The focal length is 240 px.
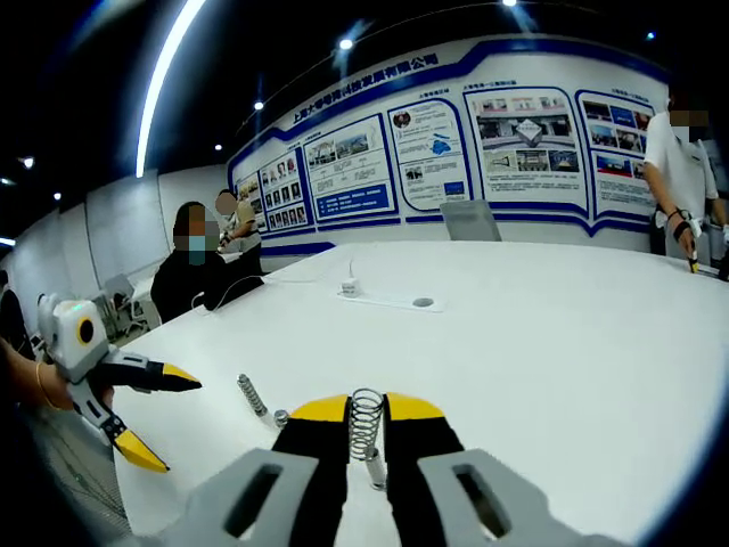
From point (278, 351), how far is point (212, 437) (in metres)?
0.19

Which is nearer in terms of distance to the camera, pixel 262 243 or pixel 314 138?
pixel 314 138

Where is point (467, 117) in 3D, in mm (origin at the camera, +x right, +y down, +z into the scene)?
(842, -1398, 1566)

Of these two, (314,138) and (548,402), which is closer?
(548,402)

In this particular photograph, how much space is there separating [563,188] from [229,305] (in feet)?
7.47

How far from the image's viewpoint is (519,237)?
175.4 cm

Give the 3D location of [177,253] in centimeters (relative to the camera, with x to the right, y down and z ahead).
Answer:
(-76.1, -11.1, 72.1)

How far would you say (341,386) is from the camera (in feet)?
0.90

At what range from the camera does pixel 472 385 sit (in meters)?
0.24

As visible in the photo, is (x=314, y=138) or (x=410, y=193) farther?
(x=314, y=138)

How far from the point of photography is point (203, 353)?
38.1 centimetres

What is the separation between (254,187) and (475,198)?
3475 millimetres

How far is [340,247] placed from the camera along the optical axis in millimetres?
1238

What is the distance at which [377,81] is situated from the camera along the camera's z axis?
1.81m

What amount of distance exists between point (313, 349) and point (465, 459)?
1.126ft

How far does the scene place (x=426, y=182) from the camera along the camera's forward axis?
6.720 feet

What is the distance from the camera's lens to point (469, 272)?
1.914 feet
